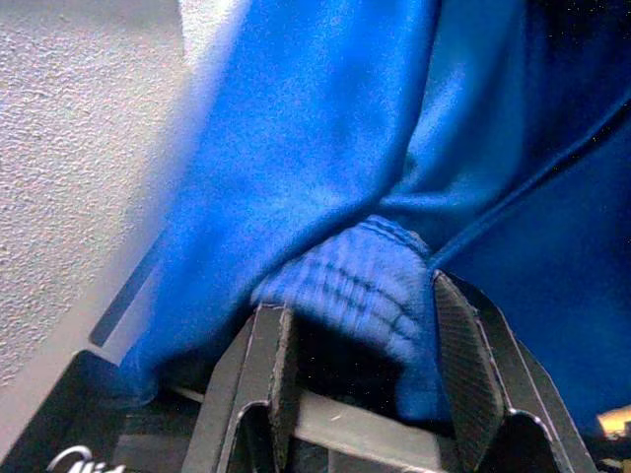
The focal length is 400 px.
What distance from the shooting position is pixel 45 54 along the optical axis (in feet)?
1.063

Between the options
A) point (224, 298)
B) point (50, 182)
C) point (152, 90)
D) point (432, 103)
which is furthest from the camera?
point (152, 90)

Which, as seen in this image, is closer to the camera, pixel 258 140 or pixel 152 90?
pixel 258 140

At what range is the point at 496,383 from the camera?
70 millimetres

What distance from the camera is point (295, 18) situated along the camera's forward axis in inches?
4.27

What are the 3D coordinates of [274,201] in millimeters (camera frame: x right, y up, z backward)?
(-11, 8, -99)

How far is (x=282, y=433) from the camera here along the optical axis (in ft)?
0.238

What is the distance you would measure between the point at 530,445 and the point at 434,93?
3.30 inches

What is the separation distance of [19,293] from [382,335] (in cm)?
32.3

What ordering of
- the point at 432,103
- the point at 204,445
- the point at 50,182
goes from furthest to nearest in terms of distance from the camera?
the point at 50,182 > the point at 432,103 > the point at 204,445

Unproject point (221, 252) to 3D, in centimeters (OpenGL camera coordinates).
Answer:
(-2.2, -0.4, -9.2)

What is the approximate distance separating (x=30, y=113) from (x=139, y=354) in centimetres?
30.9

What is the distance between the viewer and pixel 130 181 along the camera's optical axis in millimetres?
422

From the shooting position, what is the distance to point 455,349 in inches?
3.36

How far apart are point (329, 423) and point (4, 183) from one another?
0.316 meters

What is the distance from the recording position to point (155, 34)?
1.519ft

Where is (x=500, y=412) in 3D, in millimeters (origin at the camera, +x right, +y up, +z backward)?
(31, -30, -67)

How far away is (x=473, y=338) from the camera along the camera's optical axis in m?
0.079

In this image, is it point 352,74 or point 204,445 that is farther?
point 352,74

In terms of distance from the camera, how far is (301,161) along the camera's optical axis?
104 mm

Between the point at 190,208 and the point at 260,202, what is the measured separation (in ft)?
0.058

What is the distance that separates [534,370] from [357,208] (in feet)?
0.169

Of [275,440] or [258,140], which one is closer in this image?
[275,440]
